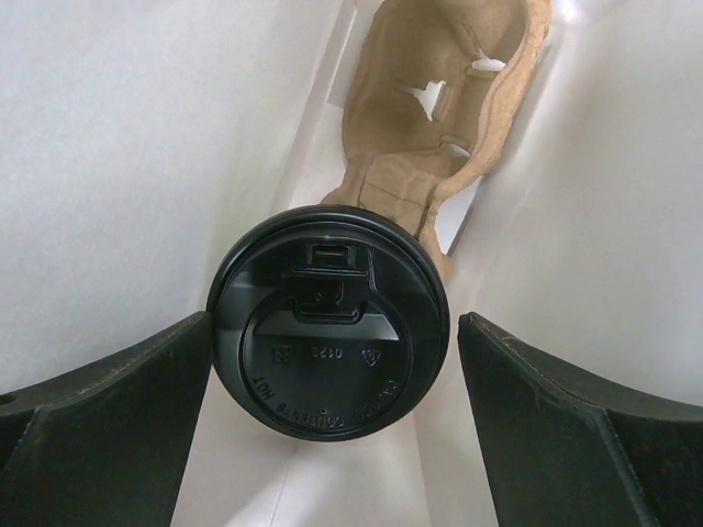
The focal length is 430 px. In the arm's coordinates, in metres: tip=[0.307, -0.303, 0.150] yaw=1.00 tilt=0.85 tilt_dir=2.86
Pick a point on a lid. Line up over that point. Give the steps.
Lid: at (327, 301)
Where the gripper would land: (336, 322)
Gap right in the image ≈ -0.001 m
Gap up in the image ≈ 0.009 m
Image right, in the arm's axes = (cos(yaw), sin(yaw)) = (cos(1.00), sin(1.00)) = (0.540, 0.841)
Image up, in the arm's axes = (-sin(yaw), cos(yaw)) = (-0.841, 0.540)
Move = gap right × image right + gap up × image up = -0.001 × (0.540, 0.841) + 0.009 × (-0.841, 0.540) = (-0.008, 0.004) m
New position = tip + move = (0.307, -0.303) + (-0.008, 0.004) = (0.299, -0.299) m
Length of the move = √((-0.008)² + 0.004²) = 0.009 m
Lined up before moving (within 0.02 m)? 0.009 < 0.02, so yes
